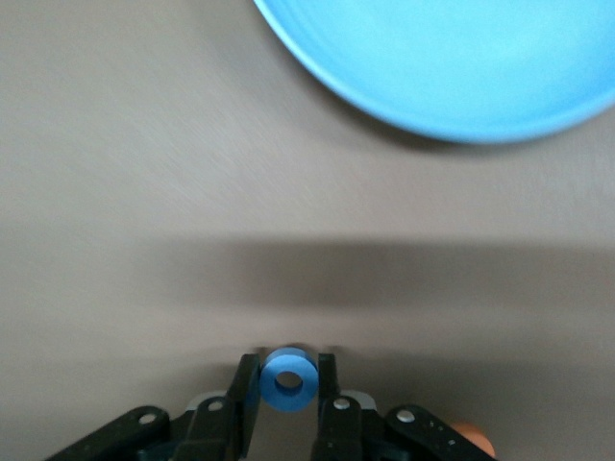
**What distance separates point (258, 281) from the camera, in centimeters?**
It's about 16.9 centimeters away.

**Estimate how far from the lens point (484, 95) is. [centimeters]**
That's 15.9 centimeters.

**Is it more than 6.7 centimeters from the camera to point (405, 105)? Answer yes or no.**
yes

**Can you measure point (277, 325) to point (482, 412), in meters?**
Around 0.108 meters.

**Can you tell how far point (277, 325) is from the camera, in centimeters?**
The camera is 17.0 centimeters from point (277, 325).

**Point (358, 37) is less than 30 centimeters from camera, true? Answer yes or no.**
yes

